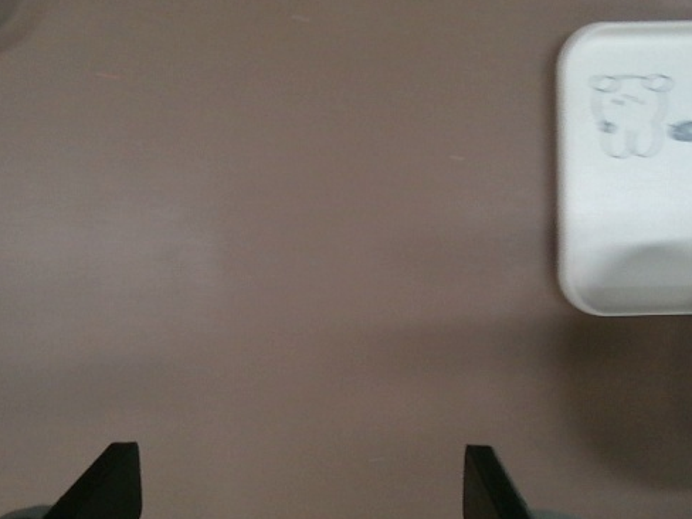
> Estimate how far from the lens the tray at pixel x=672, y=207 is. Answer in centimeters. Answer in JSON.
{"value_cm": 42.8}
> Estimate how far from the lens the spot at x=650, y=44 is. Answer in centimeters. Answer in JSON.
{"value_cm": 42.4}
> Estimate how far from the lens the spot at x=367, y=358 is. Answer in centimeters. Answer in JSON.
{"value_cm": 43.0}
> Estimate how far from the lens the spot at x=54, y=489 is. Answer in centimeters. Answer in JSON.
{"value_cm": 42.5}
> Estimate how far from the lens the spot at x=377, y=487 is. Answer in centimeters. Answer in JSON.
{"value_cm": 43.2}
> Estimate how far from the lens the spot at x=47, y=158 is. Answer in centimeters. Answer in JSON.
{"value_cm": 42.0}
